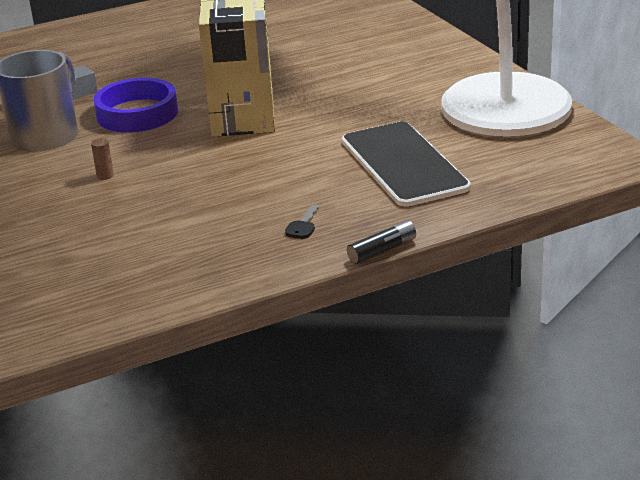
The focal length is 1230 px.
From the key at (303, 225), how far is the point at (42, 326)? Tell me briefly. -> About 26 centimetres apart.
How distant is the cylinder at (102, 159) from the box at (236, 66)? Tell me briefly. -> About 17 centimetres apart.
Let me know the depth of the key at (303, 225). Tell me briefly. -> The key at (303, 225) sits about 115 centimetres away.
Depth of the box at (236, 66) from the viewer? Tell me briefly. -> Somewhere near 128 centimetres.
